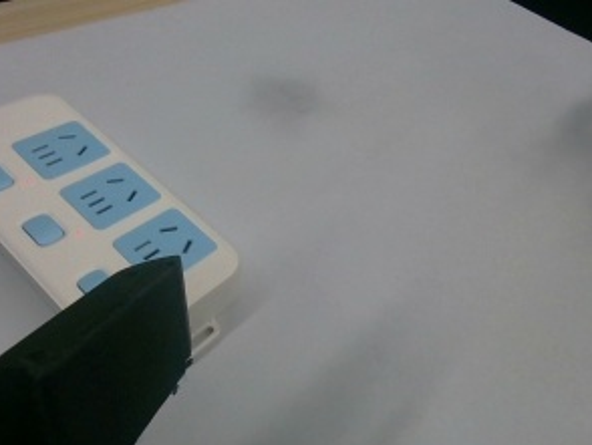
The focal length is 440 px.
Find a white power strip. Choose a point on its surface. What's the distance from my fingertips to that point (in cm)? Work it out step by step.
Where the fingertips would meet: pixel (395, 270), depth ≈ 11.4 cm
White power strip: pixel (65, 200), depth ≈ 20.8 cm
Forward = object depth − fingertip depth = 20.8 − 11.4 = 9.4 cm
Right of the fingertips ≈ -15.0 cm
Down from the fingertips ≈ -2.7 cm
Total distance = √(forward² + right² + down²) = √(9.4² + (-15.0)² + (-2.7)²) = 17.9 cm
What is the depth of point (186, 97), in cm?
31.3
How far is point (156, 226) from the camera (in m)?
0.209
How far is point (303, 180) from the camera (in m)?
0.287
